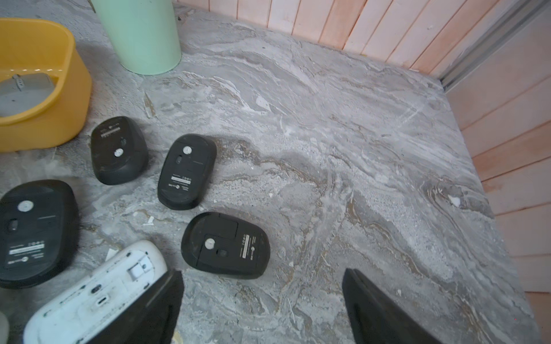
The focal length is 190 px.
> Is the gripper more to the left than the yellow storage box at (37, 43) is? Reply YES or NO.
NO
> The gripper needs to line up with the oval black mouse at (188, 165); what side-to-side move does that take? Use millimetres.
About 97 millimetres left.
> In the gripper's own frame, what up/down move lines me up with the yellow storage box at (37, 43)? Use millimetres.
It's 115 millimetres up.
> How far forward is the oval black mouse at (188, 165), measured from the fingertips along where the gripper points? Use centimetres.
Around 15.6 centimetres to go.
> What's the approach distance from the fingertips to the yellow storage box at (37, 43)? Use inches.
About 9.7 inches along the axis.
